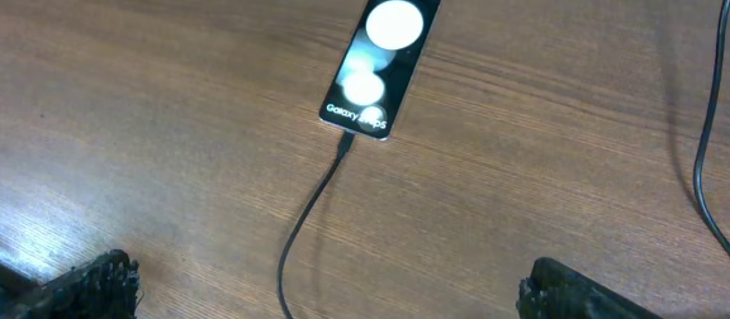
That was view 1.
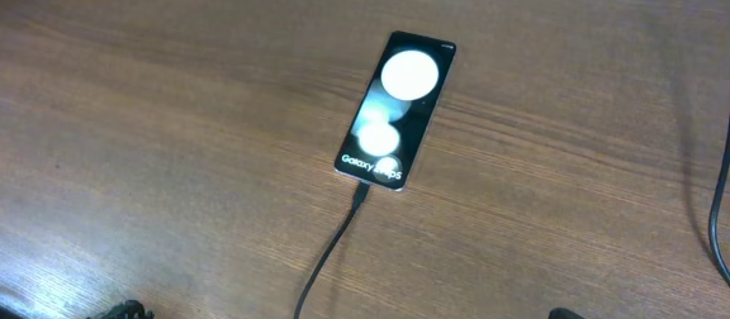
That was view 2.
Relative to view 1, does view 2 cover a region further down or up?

up

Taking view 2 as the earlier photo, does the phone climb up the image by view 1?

yes

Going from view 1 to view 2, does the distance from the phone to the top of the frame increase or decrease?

increase

